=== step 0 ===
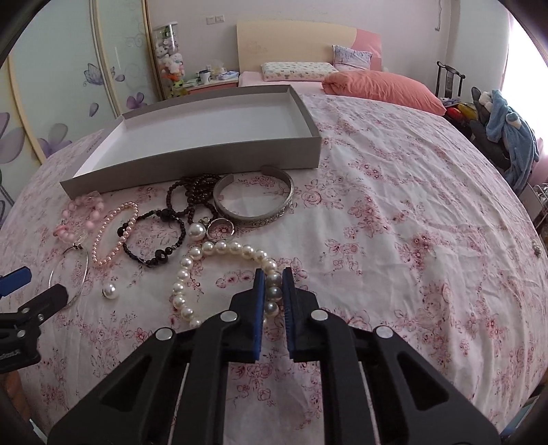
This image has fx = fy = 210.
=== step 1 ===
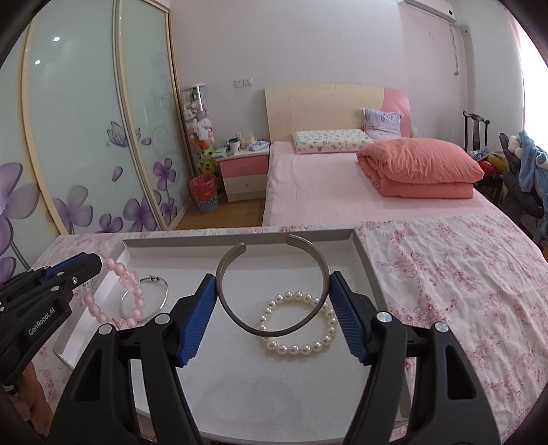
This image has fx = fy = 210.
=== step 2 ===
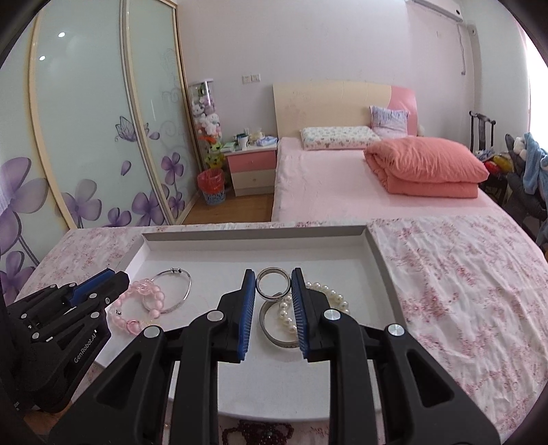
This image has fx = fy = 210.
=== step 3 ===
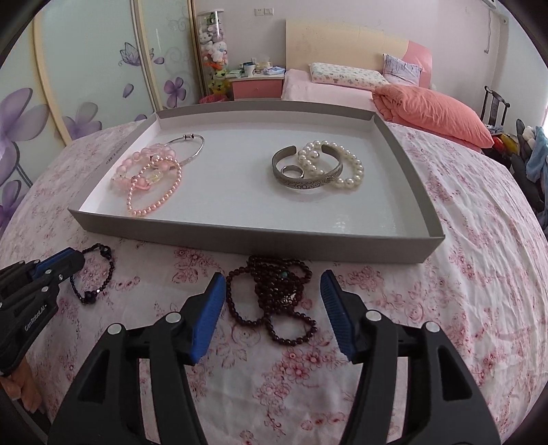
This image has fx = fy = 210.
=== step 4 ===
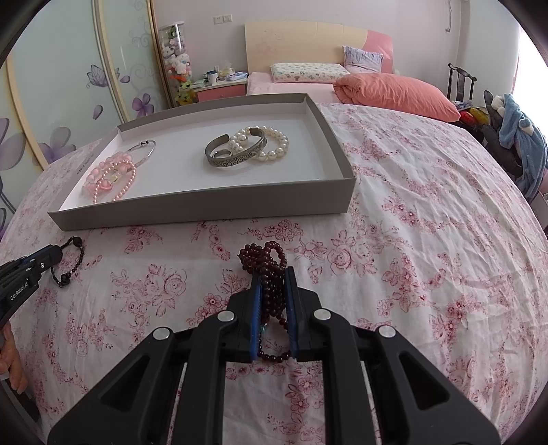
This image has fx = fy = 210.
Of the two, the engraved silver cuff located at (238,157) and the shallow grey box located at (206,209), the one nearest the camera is the shallow grey box.
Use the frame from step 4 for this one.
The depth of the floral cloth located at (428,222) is 148 millimeters.
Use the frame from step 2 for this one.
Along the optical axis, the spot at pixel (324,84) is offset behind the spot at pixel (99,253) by 1325 millimeters.
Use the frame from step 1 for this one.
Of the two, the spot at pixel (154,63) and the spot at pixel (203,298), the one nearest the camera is the spot at pixel (203,298).
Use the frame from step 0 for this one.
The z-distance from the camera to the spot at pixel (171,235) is 151 millimeters.
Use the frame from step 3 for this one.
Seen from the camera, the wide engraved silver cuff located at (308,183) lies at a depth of 172 millimeters.
